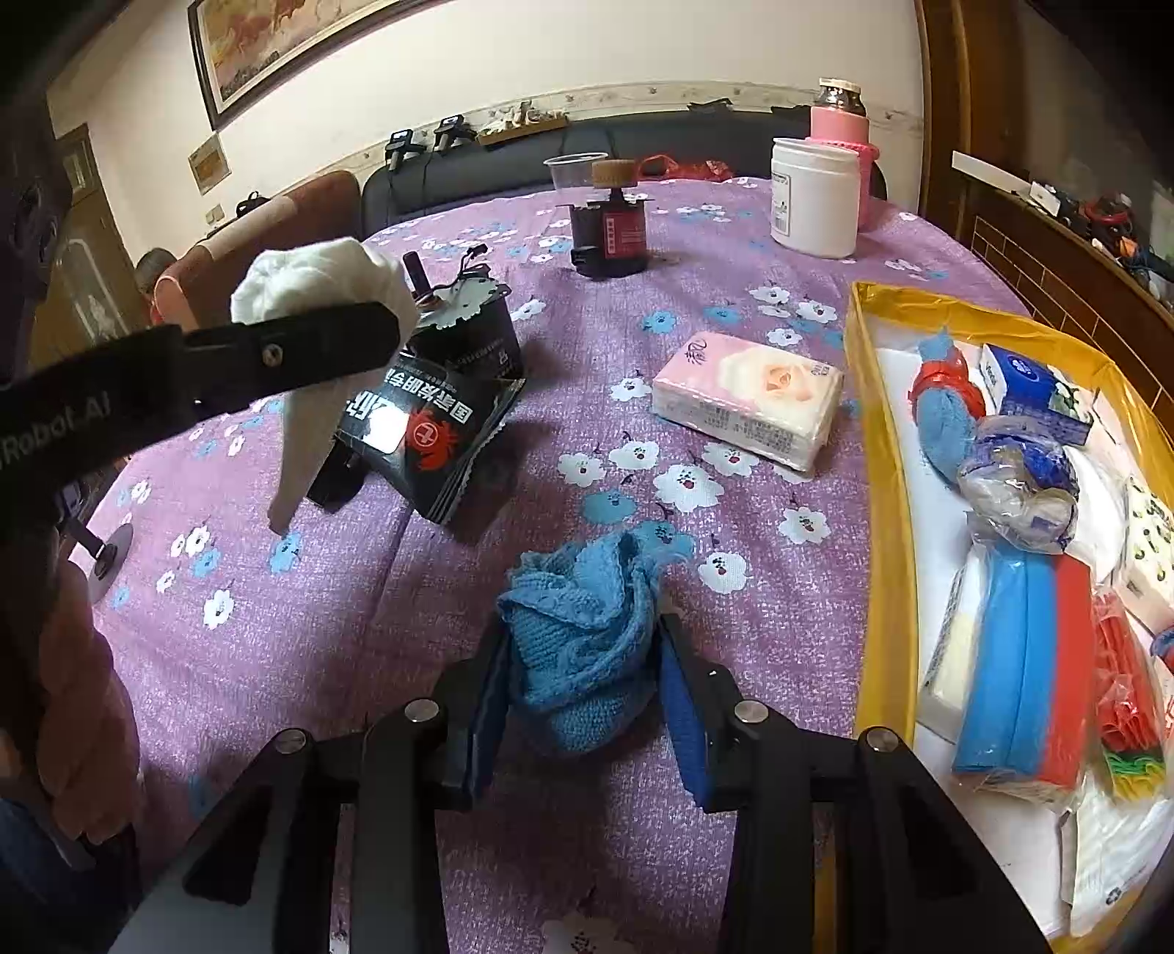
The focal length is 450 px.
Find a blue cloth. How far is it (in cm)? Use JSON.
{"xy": [577, 607], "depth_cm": 10.2}
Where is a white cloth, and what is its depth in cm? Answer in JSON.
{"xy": [328, 273], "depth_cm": 8.9}
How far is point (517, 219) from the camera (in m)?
0.502
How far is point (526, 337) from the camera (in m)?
0.266
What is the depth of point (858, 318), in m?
0.175
